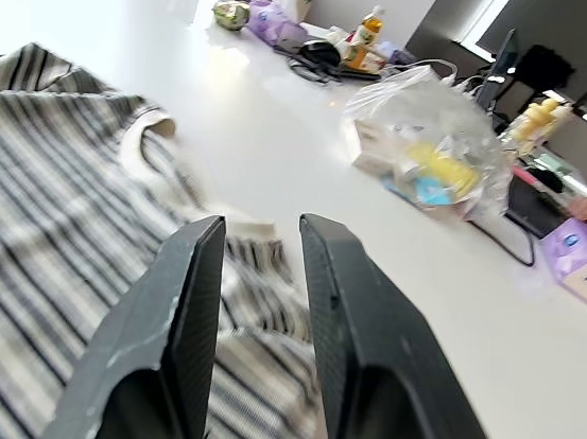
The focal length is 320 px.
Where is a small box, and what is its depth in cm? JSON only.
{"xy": [576, 250], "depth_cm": 48.1}
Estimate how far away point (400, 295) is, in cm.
6.6
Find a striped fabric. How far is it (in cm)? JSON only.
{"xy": [59, 185], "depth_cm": 21.2}
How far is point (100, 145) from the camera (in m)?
0.257
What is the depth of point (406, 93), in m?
0.432
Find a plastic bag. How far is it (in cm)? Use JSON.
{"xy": [425, 137], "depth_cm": 48.3}
